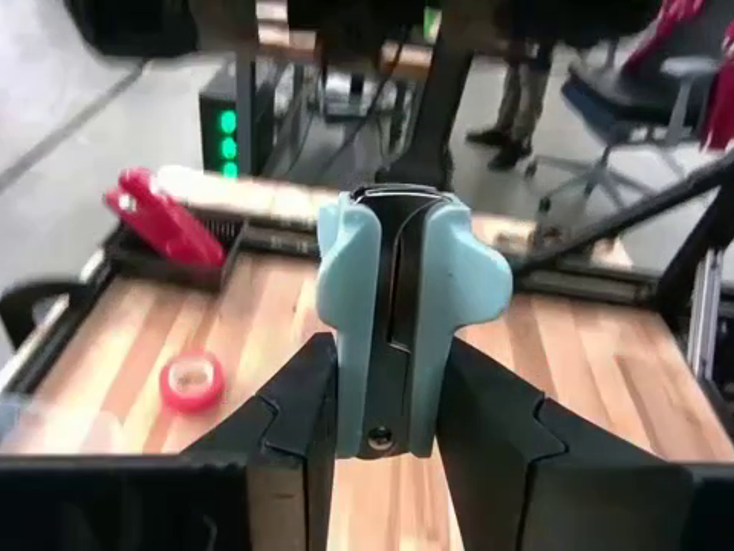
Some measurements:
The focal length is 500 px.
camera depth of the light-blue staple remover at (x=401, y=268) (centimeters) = 8.7
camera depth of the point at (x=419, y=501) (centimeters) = 44.7
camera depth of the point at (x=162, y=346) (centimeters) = 53.6
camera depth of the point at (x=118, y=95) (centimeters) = 310.8
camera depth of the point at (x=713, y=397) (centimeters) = 60.5
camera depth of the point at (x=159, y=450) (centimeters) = 44.4
